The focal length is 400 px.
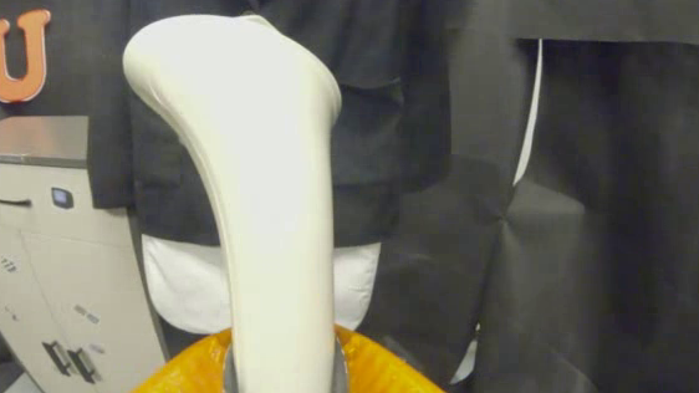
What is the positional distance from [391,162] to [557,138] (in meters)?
0.60

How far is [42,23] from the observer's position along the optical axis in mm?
728

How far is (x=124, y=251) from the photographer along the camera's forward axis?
0.55 metres

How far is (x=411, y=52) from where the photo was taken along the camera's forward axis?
0.49 metres

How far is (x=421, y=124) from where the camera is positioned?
1.819ft

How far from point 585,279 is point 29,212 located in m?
1.11

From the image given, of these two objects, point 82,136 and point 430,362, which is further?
point 430,362

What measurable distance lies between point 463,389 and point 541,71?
1.10 metres

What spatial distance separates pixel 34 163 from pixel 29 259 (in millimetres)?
242

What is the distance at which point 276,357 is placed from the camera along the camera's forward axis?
102 millimetres

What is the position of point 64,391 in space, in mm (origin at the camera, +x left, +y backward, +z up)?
(785, -798, -681)

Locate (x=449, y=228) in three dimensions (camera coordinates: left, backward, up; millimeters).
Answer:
(-270, -1053, -99)

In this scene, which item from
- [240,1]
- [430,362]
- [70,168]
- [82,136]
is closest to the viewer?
[240,1]

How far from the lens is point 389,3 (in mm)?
443

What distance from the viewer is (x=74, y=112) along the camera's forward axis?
2.841 feet

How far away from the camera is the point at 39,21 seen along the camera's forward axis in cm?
72.3

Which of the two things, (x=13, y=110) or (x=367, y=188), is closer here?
(x=367, y=188)

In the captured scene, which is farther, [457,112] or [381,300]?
[381,300]

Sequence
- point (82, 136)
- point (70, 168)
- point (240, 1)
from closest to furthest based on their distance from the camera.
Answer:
point (240, 1), point (70, 168), point (82, 136)

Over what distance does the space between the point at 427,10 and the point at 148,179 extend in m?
0.45

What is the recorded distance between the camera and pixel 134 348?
0.67 metres

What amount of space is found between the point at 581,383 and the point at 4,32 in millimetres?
1795

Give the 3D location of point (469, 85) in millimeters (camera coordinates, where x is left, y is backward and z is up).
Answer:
(-313, -953, 316)
